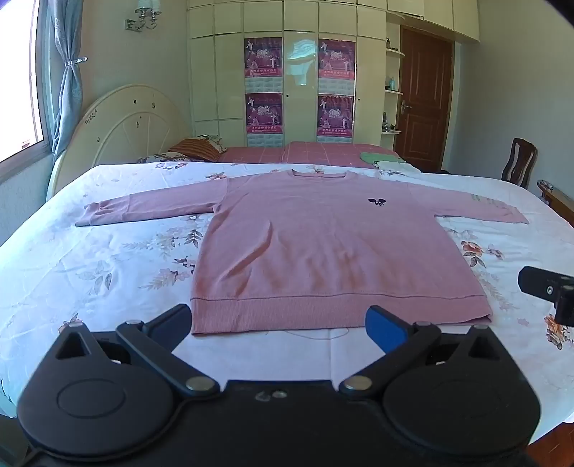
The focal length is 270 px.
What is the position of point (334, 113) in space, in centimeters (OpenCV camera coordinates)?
(56.2, -135.1, 248.8)

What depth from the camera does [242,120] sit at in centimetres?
253.8

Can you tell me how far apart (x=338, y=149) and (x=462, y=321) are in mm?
1934

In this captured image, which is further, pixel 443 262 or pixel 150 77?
pixel 150 77

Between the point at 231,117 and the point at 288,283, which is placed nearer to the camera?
the point at 288,283

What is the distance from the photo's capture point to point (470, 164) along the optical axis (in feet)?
8.52

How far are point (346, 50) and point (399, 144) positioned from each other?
1.41 metres

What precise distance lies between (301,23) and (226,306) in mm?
2767

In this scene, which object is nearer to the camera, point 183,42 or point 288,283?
point 288,283

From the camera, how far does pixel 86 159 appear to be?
1.01 m

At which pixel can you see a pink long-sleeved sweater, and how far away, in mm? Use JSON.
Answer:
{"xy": [323, 244], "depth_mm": 464}

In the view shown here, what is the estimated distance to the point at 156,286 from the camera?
1.227 feet

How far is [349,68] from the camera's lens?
2.21 metres

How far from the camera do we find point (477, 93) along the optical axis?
2.14 m

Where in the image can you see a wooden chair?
[518, 161]

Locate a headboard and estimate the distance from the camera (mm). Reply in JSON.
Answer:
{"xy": [121, 125], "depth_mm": 1276}

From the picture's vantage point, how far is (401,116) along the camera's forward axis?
2.81 m

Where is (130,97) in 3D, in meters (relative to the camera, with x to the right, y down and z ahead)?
(-0.937, -0.930, 1.307)

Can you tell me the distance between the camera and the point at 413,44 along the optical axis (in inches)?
89.12

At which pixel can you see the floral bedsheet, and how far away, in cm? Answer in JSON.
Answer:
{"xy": [107, 272], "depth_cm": 39.5}

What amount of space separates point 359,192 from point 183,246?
0.44 meters

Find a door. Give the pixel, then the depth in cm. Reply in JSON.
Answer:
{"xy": [423, 93], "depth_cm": 262.3}
